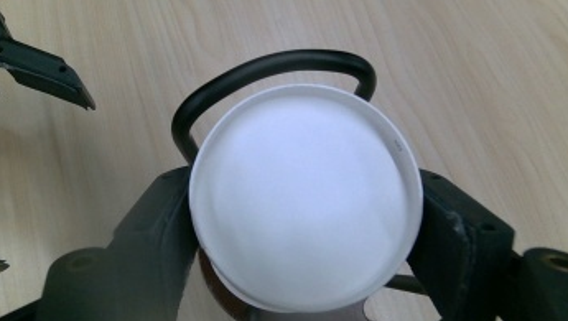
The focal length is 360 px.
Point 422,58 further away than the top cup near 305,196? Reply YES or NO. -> YES
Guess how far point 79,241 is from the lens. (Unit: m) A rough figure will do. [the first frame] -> approx. 0.21 meters
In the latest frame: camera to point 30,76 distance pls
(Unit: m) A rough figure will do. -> approx. 0.15 meters
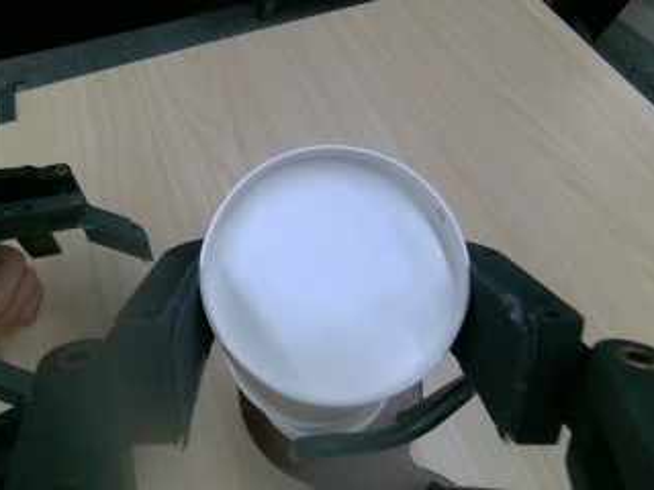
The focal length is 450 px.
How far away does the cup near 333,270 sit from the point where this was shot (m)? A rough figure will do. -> approx. 0.08 meters
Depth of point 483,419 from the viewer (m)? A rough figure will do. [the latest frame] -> approx. 0.27 meters
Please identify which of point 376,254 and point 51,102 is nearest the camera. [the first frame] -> point 376,254
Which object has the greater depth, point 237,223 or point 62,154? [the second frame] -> point 62,154
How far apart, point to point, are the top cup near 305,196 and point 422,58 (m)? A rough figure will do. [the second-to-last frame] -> approx. 0.21 meters
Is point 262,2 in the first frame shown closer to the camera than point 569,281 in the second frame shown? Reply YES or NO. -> YES
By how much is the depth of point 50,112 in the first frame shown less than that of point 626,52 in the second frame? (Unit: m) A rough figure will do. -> 1.06 meters
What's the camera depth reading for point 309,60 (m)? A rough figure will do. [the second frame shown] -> approx. 0.40 meters
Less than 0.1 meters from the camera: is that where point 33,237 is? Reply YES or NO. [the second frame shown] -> NO
